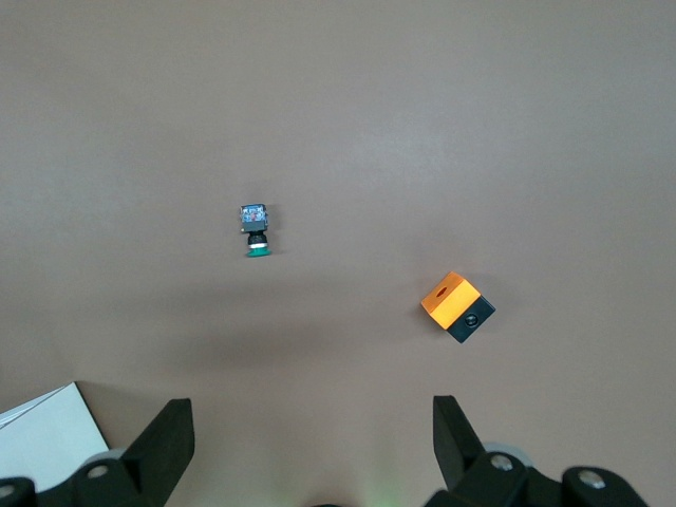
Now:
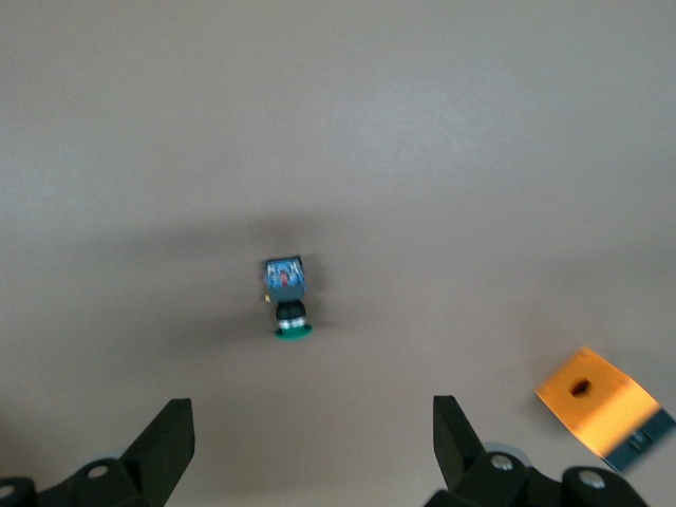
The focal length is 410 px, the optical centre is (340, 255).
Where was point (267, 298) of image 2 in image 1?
[242, 229]
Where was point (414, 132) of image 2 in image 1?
[337, 129]
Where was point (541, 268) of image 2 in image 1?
[420, 217]
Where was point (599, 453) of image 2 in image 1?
[445, 328]
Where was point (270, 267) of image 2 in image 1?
[244, 209]
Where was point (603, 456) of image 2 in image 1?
[448, 329]
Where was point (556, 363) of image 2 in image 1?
[433, 283]
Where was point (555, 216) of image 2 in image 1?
[427, 183]
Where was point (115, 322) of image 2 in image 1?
[146, 246]
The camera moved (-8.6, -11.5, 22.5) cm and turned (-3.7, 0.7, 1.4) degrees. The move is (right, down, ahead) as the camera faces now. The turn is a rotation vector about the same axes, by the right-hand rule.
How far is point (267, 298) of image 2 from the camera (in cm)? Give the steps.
Same point in image 1: (242, 229)
Lens distortion: small
With the camera's turn undone = (242, 229) rotated by (3.7, -0.7, -1.4) degrees = (235, 205)
Parallax in y = 205 − 298 = -93 px
Pixels from centre = 205 − 255 = -50 px
Depth = (focal length × move down − pixels from centre × move ahead) / parallax = (410 × (-11.5) − (-50) × 22.5) / (-93) = (-4715 − (-1125)) / (-93) = -3590 / (-93) = 38.6 cm
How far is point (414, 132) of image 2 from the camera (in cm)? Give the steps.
Same point in image 1: (337, 129)
Lens distortion: small
With the camera's turn undone = (337, 129) rotated by (3.7, -0.7, -1.4) degrees = (328, 100)
Parallax in x = 328 − 414 = -86 px
Pixels from centre = 328 − 340 = -12 px
Depth = (focal length × move right − pixels from centre × move ahead) / parallax = (410 × (-8.6) − (-12) × 22.5) / (-86) = (-3526 − (-270)) / (-86) = -3256 / (-86) = 37.9 cm
